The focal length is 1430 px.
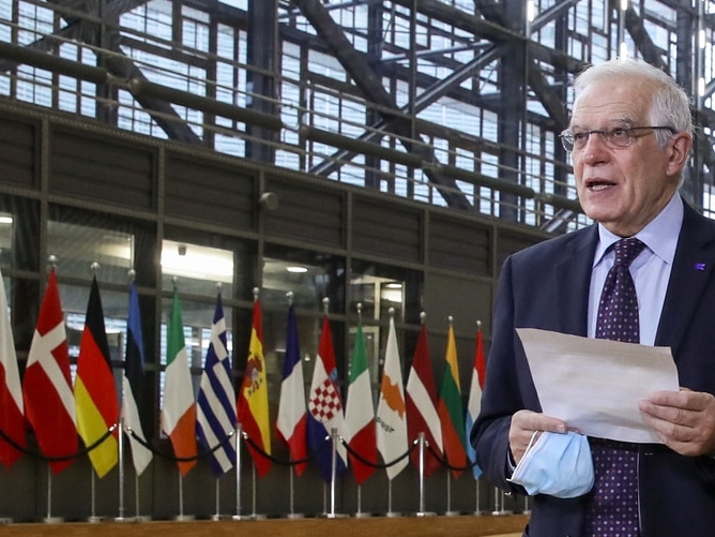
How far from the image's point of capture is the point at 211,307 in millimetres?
11656

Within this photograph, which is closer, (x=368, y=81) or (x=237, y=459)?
(x=237, y=459)

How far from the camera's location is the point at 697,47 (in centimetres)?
1841

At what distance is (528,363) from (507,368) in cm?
9

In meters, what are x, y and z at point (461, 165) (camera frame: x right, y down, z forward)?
(1.09, -1.07, 14.89)

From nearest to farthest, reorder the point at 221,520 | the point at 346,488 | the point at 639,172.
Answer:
the point at 639,172
the point at 221,520
the point at 346,488

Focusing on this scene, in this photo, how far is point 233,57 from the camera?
12536 mm

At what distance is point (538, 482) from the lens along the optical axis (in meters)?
2.20

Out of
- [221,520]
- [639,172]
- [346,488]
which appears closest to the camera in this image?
[639,172]

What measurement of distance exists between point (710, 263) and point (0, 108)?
8519 mm

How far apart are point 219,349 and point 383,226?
3.11 metres

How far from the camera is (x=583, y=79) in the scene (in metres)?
2.43

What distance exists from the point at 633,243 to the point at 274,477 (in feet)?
32.4

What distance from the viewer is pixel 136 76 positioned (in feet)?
37.6

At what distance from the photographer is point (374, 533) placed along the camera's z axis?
11.7 m

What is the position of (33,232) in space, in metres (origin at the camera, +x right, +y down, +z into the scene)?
(-2.33, -0.26, 10.36)

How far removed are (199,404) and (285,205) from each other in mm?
2382

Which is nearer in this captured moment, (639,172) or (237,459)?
(639,172)

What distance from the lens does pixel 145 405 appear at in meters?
10.9

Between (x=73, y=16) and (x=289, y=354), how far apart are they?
316cm

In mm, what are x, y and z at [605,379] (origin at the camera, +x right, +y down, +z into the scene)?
(376, 169, 2156)

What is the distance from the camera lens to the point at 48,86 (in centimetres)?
1068
